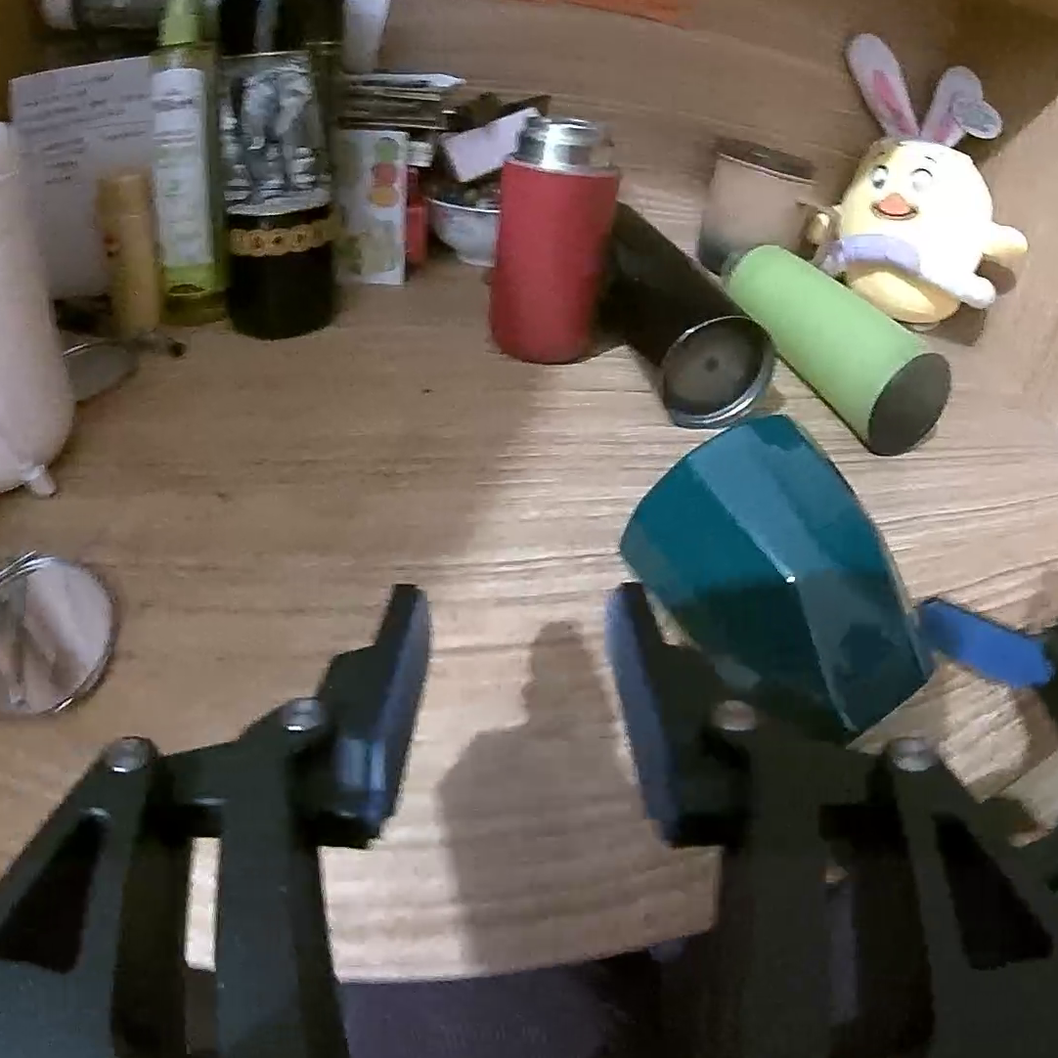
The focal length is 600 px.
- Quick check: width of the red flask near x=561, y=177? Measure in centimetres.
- roughly 5.5 cm
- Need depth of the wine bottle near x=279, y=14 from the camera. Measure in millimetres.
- Its depth is about 217 mm.
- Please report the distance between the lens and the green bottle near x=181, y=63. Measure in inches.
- Depth: 9.2 in.
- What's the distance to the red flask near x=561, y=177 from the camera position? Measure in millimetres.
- Roughly 262 mm.
